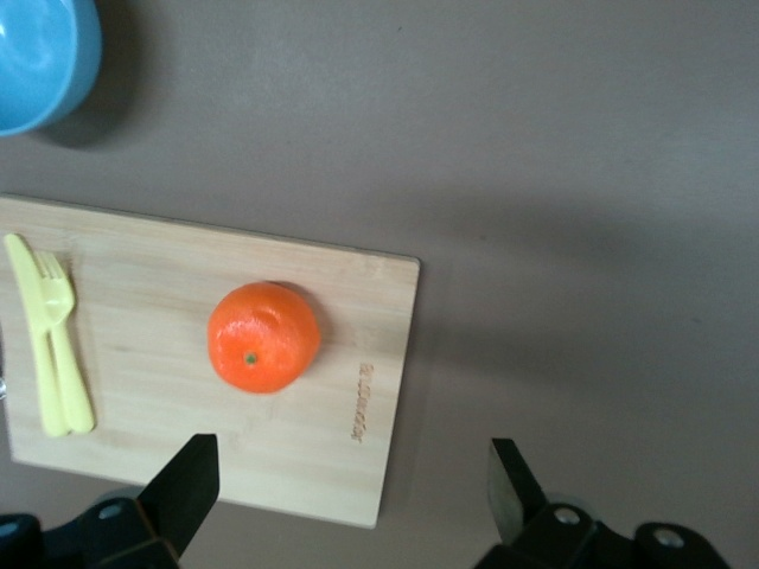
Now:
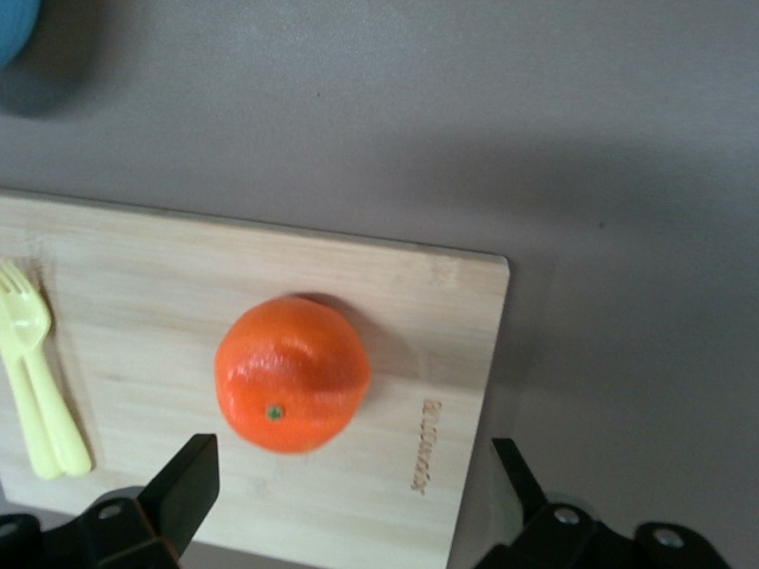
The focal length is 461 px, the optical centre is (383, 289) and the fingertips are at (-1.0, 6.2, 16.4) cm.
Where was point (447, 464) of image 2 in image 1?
[378, 415]
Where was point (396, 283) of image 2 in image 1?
[340, 275]
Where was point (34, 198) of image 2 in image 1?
[72, 207]
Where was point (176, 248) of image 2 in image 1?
[179, 246]
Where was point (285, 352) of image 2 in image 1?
[259, 315]
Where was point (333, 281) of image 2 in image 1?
[295, 273]
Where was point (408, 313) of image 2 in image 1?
[348, 297]
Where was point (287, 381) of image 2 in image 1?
[260, 335]
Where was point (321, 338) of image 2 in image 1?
[286, 308]
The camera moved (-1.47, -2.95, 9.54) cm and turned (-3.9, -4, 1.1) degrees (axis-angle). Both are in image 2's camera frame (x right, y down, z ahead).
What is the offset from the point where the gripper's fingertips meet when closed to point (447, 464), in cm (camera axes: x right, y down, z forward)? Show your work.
Match in image 1: (378, 415)
Lens distortion: small
With the camera's turn undone = (378, 415) rotated by (3.9, 4, -1.1) degrees = (412, 382)
Disparity in y = 382 − 464 = -82 px
Pixels from centre = 382 − 289 = 93 px
Depth = (focal length × move down − pixels from centre × move ahead) ÷ disparity = (461 × (-2.95) − 93 × 9.54) ÷ (-82) = (-1359.95 − 887.22) ÷ (-82) = -2247.17 ÷ (-82) = 27.4 cm
Right of the camera = (x − centre x) × depth ÷ focal length = (447 − 383) × 27.4 ÷ 461 = 3.8 cm
Down from the camera = (y − centre y) × depth ÷ focal length = (464 − 289) × 27.4 ÷ 461 = 10.4 cm
From the fingertips = (right, down, depth) − fingertips = (3.8, 10.4, 27.4) − (-1.0, 6.2, 16.4) = (4.8, 4.2, 11.0) cm
Between the fingers? no
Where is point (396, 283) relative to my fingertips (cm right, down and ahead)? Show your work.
Match in image 1: (340, 275)
Lens distortion: small
With the camera's turn undone = (340, 275) rotated by (3.9, 4, -1.1) degrees = (372, 244)
Disparity in y = 244 − 283 = -39 px
Pixels from centre = 244 − 289 = -45 px
Depth = (focal length × move down − pixels from centre × move ahead) ÷ disparity = (461 × (-2.95) − (-45) × 9.54) ÷ (-39) = (-1359.95 − (-429.3)) ÷ (-39) = -930.65 ÷ (-39) = 23.9 cm
Right of the camera = (x − centre x) × depth ÷ focal length = (396 − 383) × 23.9 ÷ 461 = 0.7 cm
Down from the camera = (y − centre y) × depth ÷ focal length = (283 − 289) × 23.9 ÷ 461 = -0.3 cm
From the fingertips = (right, down, depth) − fingertips = (0.7, -0.3, 23.9) − (-1.0, 6.2, 16.4) = (1.7, -6.5, 7.5) cm
Between the fingers? no
